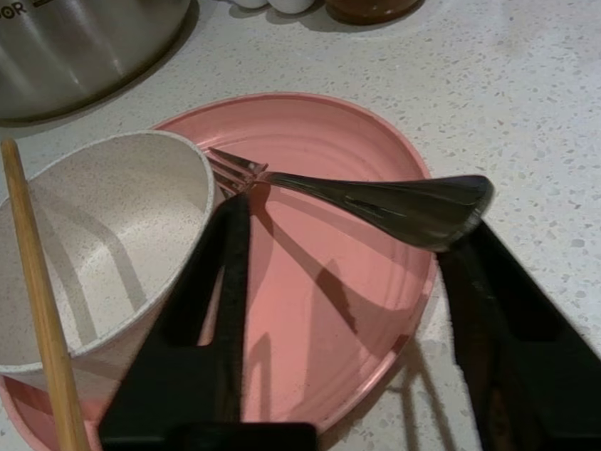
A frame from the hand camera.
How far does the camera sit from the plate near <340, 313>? Looks like 0.201 m.
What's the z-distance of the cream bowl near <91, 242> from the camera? The depth is 0.252 m.
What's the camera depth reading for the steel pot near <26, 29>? 0.322 m from the camera.
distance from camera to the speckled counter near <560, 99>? It's roughly 0.255 m from the lens.
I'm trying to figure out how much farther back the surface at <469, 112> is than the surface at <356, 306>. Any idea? Roughly 0.067 m.
